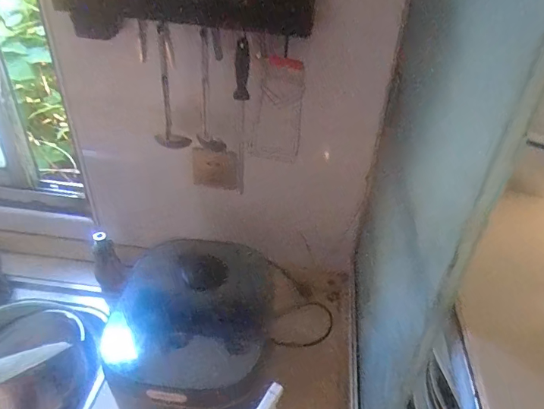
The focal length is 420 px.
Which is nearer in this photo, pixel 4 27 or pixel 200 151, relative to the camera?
pixel 200 151

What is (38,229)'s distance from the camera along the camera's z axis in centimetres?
104.2

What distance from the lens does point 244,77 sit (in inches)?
24.82

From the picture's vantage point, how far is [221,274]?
41.50 inches

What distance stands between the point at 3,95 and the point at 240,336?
783 millimetres

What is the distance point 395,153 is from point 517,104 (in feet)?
1.311

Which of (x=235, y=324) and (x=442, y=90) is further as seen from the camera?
(x=235, y=324)

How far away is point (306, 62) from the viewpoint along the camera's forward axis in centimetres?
62.6

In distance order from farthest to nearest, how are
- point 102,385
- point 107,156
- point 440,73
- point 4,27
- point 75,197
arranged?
point 4,27
point 107,156
point 75,197
point 102,385
point 440,73

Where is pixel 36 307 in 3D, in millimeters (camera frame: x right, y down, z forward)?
(-516, 226, 938)

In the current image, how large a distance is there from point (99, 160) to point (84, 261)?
0.475 metres

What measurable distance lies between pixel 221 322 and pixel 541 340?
2.621 ft

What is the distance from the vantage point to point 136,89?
1009 mm

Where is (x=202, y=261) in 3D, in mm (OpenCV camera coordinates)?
(-167, 137, 1031)

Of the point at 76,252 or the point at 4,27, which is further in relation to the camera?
the point at 4,27

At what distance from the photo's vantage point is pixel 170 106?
0.723 meters

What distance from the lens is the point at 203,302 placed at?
109.4cm

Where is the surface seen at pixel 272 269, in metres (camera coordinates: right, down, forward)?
(0.002, 0.160, 1.044)

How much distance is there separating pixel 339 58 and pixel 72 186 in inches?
29.55

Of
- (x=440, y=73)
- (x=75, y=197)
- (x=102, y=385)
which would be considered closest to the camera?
(x=440, y=73)

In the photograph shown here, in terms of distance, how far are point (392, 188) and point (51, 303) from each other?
0.788 m

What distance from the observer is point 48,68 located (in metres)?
1.837

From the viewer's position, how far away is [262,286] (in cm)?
106.0
